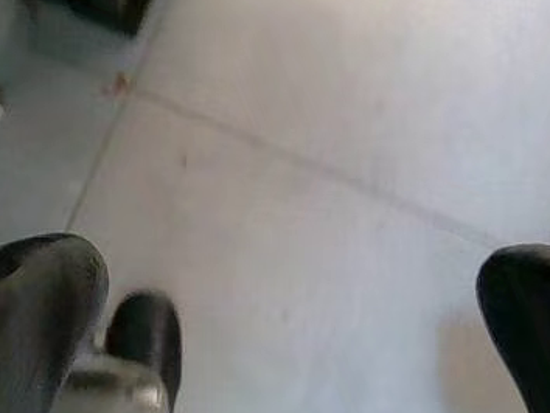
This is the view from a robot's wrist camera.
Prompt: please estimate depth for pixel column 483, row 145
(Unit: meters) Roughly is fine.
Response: 0.67

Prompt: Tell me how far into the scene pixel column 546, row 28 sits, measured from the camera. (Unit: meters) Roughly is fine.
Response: 0.69

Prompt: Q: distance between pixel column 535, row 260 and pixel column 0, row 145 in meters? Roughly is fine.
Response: 0.61

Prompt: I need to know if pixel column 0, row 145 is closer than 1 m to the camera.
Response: yes

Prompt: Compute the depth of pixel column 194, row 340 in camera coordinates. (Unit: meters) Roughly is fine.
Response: 0.63

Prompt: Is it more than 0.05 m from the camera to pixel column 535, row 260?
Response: yes

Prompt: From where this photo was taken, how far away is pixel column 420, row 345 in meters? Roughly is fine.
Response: 0.66

